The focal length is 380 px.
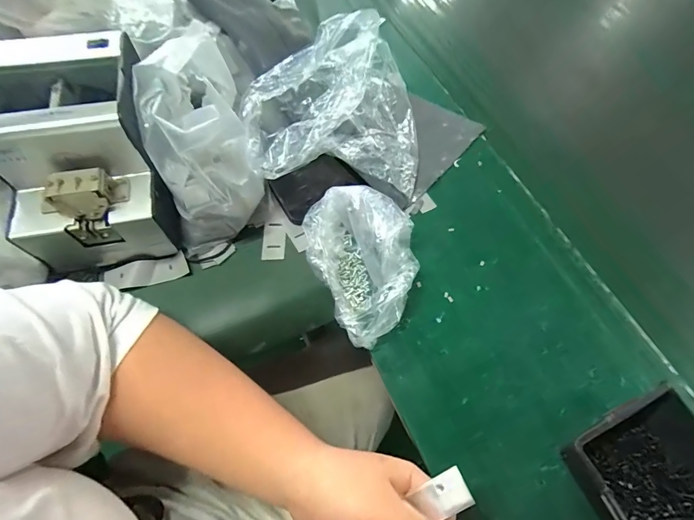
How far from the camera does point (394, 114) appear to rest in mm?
527

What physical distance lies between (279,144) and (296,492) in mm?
318

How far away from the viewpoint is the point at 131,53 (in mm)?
394

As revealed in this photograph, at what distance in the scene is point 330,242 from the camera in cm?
42.6

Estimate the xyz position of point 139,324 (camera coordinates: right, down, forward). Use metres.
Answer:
(-0.168, 0.052, 0.317)

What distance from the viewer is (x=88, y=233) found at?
0.370 meters

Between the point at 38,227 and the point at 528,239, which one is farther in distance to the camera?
the point at 528,239

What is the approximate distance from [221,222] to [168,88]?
13.5cm

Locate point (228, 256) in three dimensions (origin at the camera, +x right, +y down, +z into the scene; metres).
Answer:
(-0.132, -0.005, 0.433)

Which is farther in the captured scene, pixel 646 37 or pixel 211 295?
pixel 646 37

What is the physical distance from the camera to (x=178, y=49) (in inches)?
14.29

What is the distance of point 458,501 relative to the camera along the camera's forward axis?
262 millimetres

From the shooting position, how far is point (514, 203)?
48.8cm

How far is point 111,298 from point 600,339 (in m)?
0.479

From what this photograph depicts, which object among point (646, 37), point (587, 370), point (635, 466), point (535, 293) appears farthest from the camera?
point (646, 37)

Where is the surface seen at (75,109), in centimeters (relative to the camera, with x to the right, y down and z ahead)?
(-22.4, -12.5, 32.6)

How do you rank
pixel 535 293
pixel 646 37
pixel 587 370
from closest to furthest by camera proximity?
pixel 587 370 → pixel 535 293 → pixel 646 37

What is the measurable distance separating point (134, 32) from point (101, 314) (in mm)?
309

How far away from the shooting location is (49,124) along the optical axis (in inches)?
12.70

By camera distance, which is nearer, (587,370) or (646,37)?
(587,370)

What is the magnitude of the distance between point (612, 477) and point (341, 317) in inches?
11.50

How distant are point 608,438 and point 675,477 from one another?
2.39 inches

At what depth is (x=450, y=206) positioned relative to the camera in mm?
485
